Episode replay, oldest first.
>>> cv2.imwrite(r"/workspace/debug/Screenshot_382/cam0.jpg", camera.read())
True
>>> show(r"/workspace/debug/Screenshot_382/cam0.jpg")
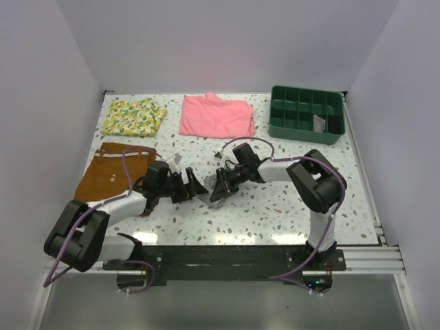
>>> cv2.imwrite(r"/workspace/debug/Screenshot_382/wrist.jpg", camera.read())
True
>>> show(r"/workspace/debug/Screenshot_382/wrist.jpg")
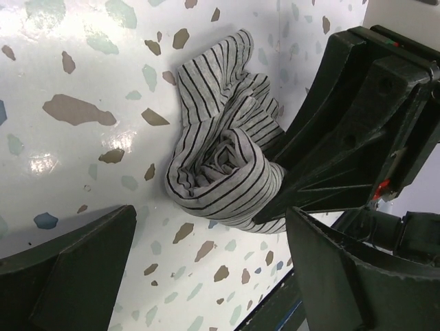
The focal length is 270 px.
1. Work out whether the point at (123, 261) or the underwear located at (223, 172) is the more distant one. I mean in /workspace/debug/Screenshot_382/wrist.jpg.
underwear located at (223, 172)
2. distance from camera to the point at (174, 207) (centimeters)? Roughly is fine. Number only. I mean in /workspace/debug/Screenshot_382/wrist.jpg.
18
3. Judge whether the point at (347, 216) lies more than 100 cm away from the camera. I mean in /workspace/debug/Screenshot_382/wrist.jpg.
no
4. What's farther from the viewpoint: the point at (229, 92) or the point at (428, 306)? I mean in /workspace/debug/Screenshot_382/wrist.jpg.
point at (229, 92)
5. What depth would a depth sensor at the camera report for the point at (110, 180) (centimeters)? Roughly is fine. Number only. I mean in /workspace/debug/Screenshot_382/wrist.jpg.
14
